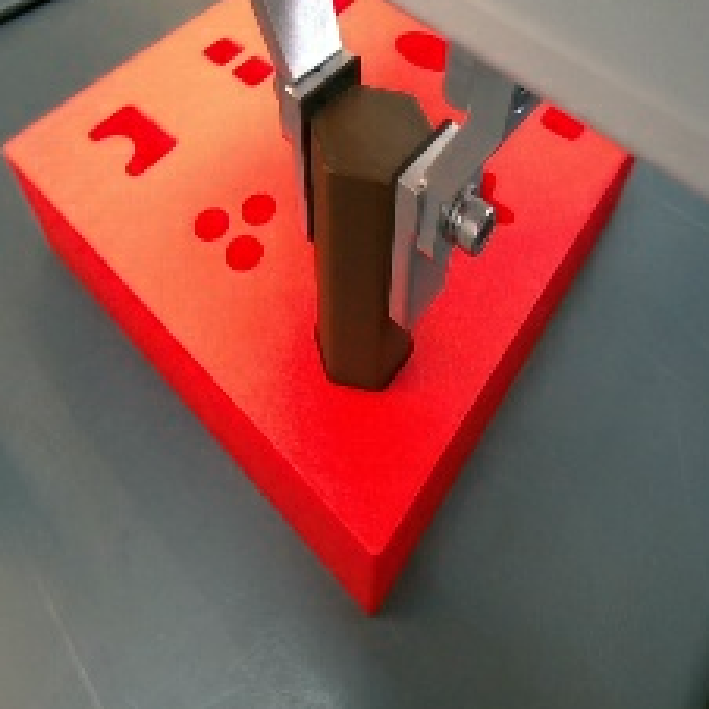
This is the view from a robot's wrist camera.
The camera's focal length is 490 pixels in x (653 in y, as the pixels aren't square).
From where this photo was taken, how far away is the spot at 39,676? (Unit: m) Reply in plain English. The spot at 39,676 lies at roughly 0.174 m from the camera.
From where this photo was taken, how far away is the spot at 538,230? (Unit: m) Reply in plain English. The spot at 538,230 lies at roughly 0.210 m from the camera.
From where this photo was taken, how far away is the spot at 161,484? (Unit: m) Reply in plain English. The spot at 161,484 lies at roughly 0.208 m from the camera.
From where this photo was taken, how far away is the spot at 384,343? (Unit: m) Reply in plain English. The spot at 384,343 lies at roughly 0.159 m from the camera.
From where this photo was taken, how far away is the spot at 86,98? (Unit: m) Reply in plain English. The spot at 86,98 lies at roughly 0.250 m from the camera.
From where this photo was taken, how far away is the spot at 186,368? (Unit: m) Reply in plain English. The spot at 186,368 lies at roughly 0.192 m from the camera.
